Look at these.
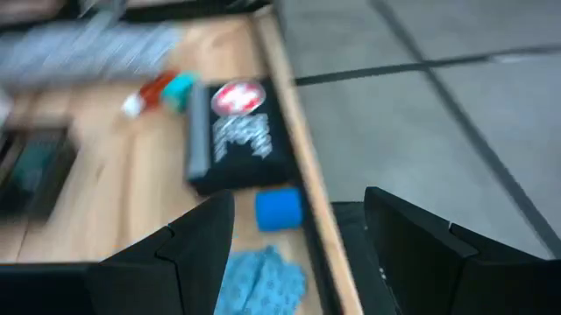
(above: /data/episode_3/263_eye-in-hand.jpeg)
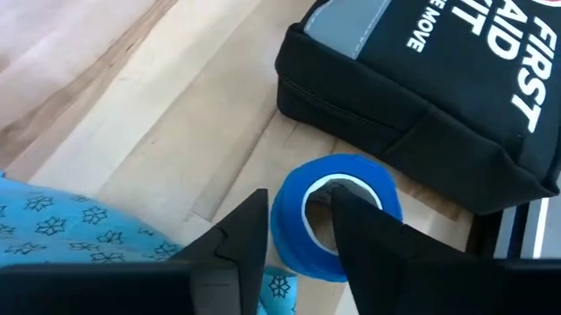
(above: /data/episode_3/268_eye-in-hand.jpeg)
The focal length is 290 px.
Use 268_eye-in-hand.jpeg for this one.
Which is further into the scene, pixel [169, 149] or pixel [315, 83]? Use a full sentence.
Of pixel [169, 149] and pixel [315, 83], the one farther from the camera is pixel [169, 149].
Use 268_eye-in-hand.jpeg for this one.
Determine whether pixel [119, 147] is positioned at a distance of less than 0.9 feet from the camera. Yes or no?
Yes.
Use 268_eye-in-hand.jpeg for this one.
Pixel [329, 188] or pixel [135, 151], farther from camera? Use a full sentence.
As for pixel [329, 188] and pixel [135, 151], the farther away is pixel [135, 151].
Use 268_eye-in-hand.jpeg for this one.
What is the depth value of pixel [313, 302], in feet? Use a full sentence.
The camera depth at pixel [313, 302] is 0.5 feet.
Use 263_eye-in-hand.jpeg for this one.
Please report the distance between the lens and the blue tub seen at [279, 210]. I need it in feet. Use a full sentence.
The distance between the lens and the blue tub seen at [279, 210] is 1.1 feet.
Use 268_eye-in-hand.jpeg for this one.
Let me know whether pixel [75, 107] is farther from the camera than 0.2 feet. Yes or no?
Yes.
